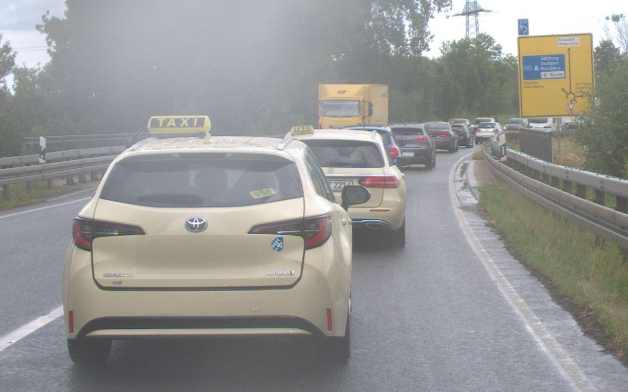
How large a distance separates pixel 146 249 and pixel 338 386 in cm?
141

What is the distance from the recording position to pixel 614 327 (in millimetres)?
12287

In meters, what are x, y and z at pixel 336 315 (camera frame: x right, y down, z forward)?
(0.13, 0.69, 9.83)

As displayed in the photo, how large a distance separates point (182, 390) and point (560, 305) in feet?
18.4

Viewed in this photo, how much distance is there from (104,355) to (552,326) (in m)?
4.14

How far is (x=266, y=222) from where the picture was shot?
9.79 m

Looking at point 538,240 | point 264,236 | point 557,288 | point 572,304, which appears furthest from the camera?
point 538,240

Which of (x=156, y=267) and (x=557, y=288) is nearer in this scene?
(x=156, y=267)

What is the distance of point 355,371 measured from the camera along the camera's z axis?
10431 millimetres

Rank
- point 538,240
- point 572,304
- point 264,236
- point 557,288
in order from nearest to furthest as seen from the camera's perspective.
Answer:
point 264,236 → point 572,304 → point 557,288 → point 538,240

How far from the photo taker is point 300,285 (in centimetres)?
975

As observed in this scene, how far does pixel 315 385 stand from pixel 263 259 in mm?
868

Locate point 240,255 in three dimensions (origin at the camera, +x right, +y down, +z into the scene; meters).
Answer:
(-0.42, 0.33, 9.73)

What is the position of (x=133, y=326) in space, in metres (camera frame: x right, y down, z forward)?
(-1.02, 0.73, 9.70)

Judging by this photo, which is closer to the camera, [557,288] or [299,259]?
[299,259]

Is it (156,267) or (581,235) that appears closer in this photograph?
(156,267)

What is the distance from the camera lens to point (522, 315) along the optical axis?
13.8 metres

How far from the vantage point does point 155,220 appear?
9821 mm

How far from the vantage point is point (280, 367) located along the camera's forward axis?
1039cm

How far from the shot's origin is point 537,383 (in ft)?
32.6

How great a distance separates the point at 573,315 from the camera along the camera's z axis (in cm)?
1370

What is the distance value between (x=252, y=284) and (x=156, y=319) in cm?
57

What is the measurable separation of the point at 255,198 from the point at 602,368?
100 inches
